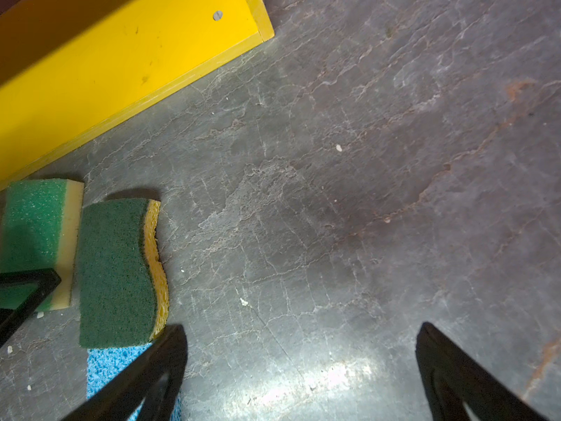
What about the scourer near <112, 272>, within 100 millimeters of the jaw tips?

No.

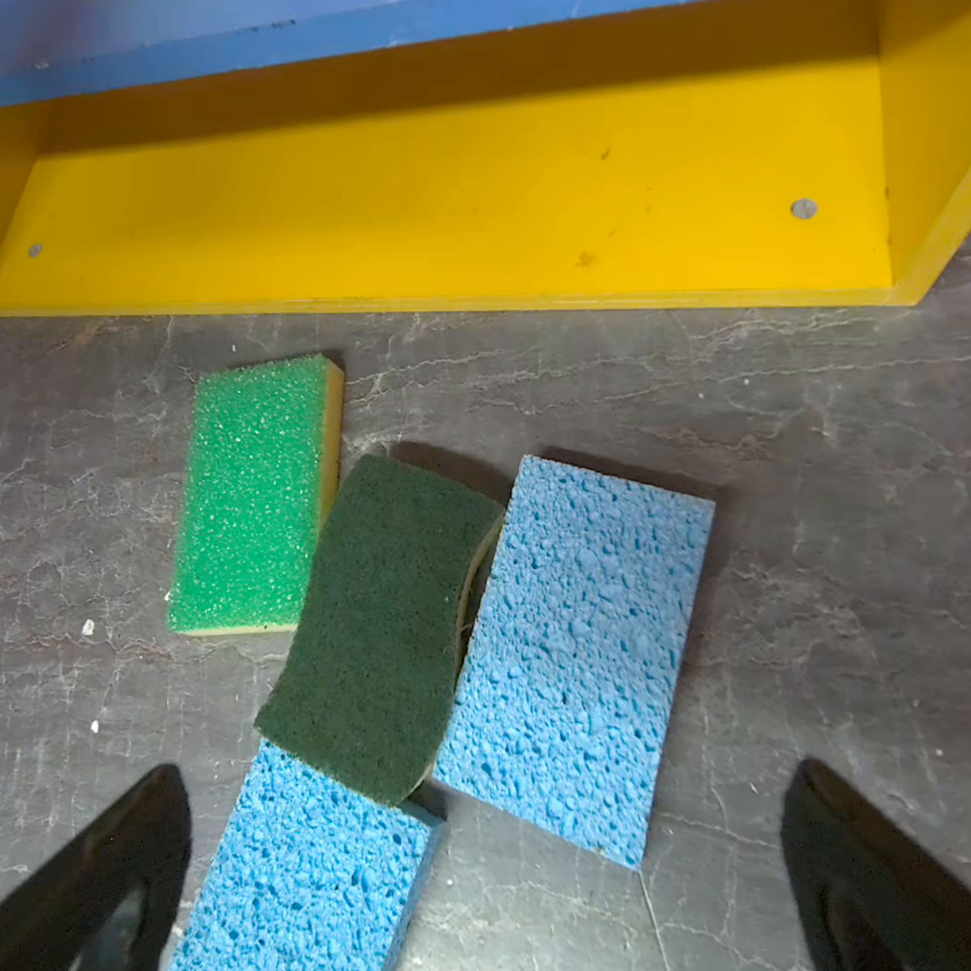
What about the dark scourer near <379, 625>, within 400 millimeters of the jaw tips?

Yes.

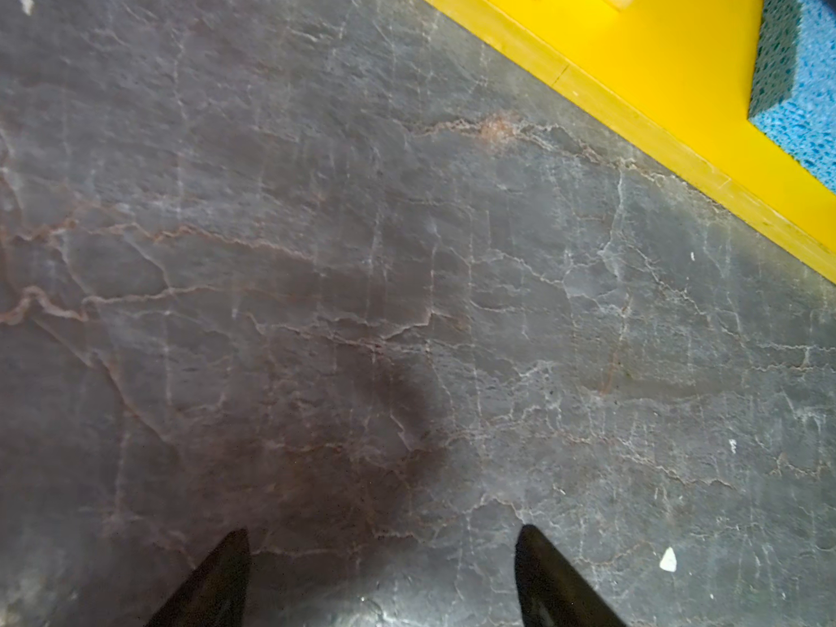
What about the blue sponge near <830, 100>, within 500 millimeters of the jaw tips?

Yes.

